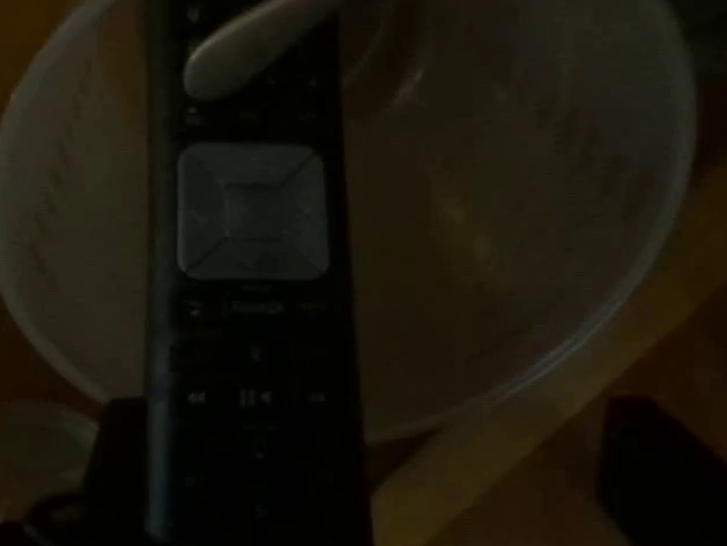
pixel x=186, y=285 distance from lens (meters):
0.186
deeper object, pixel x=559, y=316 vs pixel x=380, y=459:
pixel x=380, y=459
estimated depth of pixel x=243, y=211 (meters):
0.195
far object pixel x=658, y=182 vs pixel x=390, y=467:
pixel x=390, y=467
